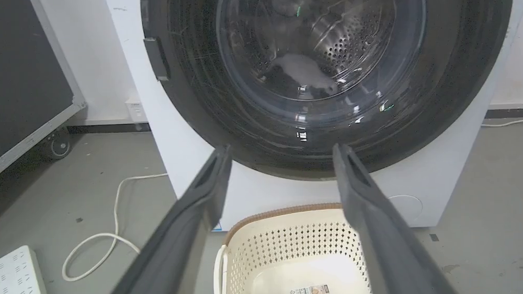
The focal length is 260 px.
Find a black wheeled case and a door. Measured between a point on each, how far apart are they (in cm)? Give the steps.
Black wheeled case: at (4, 59), depth ≈ 73.4 cm
Door: at (475, 59), depth ≈ 34.0 cm
Difference across the image ≈ 113.5 cm
Depth difference = 73.4 − 34.0 = 39.4 cm
Straight-line distance = √(difference across the image² + depth difference²) = √(113.5² + 39.4²) = 120.1 cm
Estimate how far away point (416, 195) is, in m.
0.553
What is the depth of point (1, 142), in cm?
72.2
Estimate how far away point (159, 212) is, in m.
0.731
